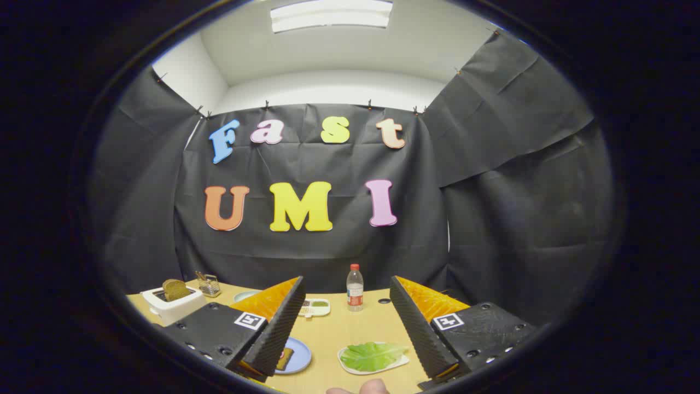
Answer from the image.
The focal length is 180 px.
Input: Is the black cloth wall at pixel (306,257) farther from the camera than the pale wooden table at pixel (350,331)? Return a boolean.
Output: true
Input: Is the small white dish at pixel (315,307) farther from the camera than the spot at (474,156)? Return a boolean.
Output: false
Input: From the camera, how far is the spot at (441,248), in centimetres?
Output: 96.8 cm
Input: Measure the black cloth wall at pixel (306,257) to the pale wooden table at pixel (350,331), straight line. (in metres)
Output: 0.556 m
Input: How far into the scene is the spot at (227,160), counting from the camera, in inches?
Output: 35.2 in
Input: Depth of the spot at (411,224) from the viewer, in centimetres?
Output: 101.8 cm
